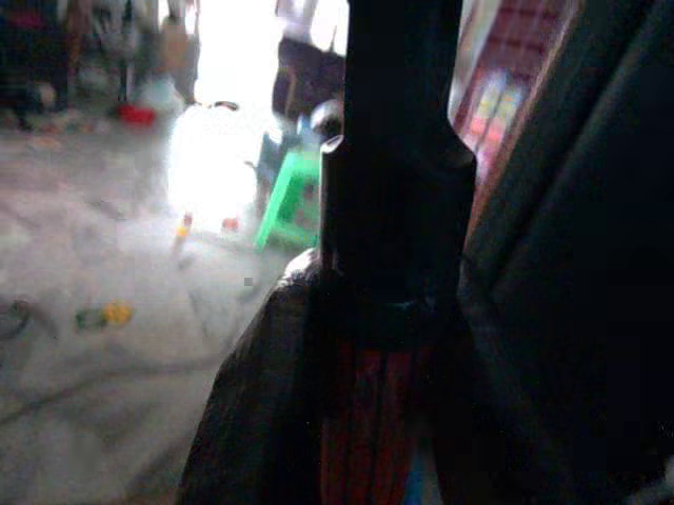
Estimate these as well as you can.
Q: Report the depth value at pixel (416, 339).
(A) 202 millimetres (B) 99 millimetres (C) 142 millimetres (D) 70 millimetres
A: D
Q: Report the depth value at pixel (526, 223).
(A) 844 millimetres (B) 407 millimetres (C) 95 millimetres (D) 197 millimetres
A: A
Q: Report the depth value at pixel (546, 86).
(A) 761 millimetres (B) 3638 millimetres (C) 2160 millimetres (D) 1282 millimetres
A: A
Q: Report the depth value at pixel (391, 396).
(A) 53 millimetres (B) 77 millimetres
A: B
